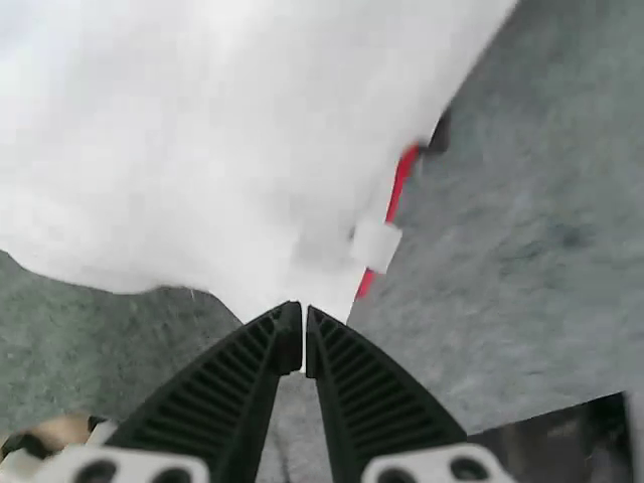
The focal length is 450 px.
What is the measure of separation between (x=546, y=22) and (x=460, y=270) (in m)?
0.111

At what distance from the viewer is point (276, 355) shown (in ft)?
0.374

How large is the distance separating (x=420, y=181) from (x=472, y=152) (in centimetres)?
2.6

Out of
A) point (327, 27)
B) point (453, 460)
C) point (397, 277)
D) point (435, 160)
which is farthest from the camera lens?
point (397, 277)

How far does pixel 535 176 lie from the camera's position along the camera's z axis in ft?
0.671

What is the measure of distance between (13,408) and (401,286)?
0.216 meters

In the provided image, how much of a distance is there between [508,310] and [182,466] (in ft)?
0.639

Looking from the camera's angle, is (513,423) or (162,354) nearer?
(162,354)

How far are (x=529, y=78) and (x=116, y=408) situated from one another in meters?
0.256

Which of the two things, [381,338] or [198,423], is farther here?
[381,338]

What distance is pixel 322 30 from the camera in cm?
17.2

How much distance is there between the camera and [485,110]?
19.3 cm

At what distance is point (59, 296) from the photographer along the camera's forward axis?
21.9cm

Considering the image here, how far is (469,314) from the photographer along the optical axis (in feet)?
0.759

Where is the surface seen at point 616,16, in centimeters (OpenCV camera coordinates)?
(11.2, -8.9, 17.8)

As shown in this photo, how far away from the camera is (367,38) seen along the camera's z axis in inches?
6.84

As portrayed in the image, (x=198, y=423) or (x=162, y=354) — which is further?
(x=162, y=354)

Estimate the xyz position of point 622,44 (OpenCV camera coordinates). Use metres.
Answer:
(0.117, -0.080, 0.183)

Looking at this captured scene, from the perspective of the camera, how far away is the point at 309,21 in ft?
0.562

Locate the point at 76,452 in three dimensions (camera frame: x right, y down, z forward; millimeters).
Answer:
(-41, 33, 72)

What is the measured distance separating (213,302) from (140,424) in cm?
14.2

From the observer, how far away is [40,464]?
0.815ft

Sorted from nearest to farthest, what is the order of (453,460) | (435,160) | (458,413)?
(453,460) → (435,160) → (458,413)
